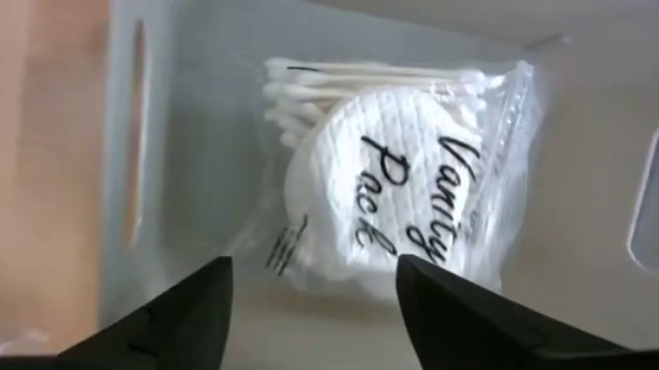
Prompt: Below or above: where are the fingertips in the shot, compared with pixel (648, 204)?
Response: below

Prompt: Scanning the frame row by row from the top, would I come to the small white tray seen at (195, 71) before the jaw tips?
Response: yes

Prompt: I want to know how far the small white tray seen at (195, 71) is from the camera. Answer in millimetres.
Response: 156 millimetres

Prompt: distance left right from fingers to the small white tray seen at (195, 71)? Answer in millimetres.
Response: 47 millimetres left

